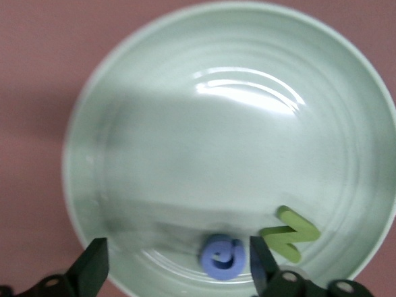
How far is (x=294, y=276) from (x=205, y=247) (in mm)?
76

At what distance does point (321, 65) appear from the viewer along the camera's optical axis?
0.497 ft

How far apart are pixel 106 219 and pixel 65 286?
6.8 centimetres

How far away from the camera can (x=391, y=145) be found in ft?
0.493

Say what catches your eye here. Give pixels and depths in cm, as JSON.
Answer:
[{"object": "green angular letter", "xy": [289, 234], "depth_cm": 17.0}, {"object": "blue rounded letter", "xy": [225, 257], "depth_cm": 17.2}]

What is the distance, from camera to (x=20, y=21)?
154 mm

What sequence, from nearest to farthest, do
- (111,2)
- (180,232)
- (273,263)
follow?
(273,263) < (111,2) < (180,232)

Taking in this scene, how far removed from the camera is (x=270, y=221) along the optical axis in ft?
0.570

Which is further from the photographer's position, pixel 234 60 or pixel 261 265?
pixel 234 60

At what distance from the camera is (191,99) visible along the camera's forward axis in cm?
16.0

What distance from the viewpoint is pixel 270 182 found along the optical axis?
6.67 inches

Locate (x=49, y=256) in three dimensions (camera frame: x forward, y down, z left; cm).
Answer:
(18.4, 7.7, 10.6)

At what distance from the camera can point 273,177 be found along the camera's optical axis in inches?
6.65

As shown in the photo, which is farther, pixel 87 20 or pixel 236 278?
pixel 236 278

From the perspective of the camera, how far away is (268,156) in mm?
166

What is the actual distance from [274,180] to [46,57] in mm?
162

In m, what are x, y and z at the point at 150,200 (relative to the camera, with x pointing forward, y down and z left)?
(0.173, 0.034, 0.031)

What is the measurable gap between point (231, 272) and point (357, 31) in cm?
16.9
